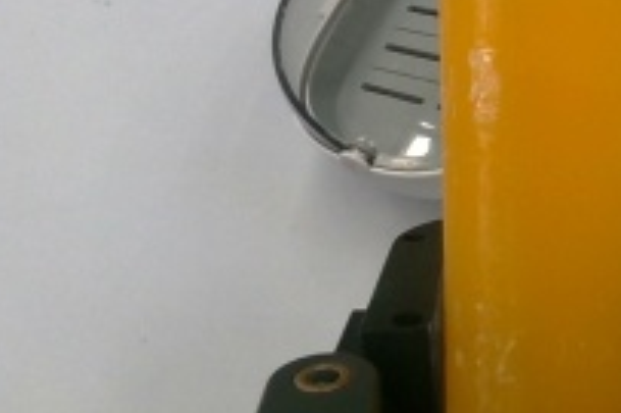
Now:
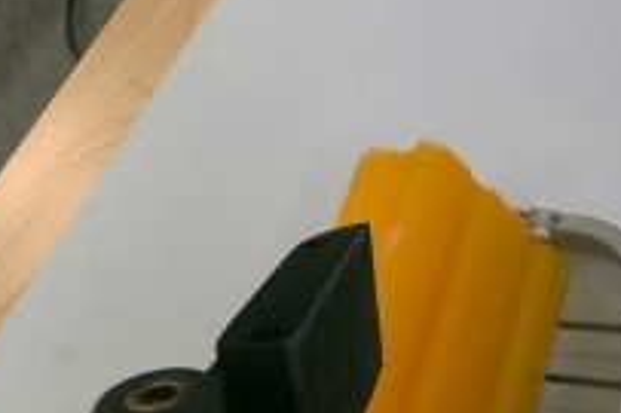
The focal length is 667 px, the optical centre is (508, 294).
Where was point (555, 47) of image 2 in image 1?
out of view
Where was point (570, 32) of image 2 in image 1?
out of view
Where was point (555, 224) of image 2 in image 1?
out of view
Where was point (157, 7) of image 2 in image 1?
out of view
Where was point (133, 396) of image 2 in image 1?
on the gripper
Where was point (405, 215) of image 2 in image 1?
out of view
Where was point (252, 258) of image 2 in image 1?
out of view
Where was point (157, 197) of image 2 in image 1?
out of view
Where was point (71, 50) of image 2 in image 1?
out of view
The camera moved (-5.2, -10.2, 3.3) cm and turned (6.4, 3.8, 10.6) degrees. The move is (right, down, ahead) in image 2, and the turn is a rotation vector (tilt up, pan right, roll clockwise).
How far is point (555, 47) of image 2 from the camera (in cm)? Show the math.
Same point in image 1: out of view, so can't triangulate
Estimated depth ~ 27.7 cm
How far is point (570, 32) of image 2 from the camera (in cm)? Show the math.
Same point in image 1: out of view, so can't triangulate
Estimated depth ~ 27.9 cm
